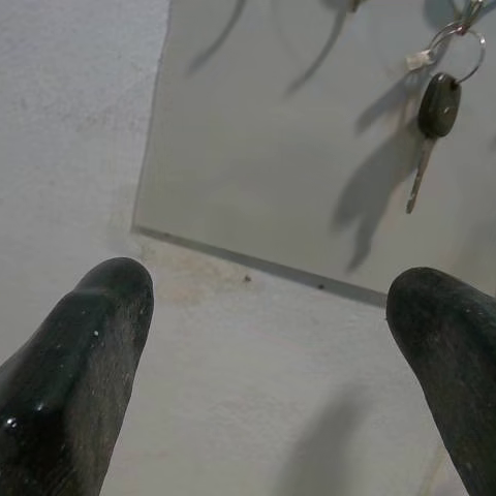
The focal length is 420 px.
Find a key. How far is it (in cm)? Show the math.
Position in the image: (437, 114)
Edge pixels: (406, 207), (450, 76)
Size in the image = sqrt((450 - 406)**2 + (207 - 76)**2) = 138 px
Real size ~ 7.8 cm
Distance = focal length * real size / size in the image = 420 * 7.8 / 138 = 23.7 cm
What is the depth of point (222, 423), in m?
0.343
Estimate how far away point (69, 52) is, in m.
0.280
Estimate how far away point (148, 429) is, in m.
0.358
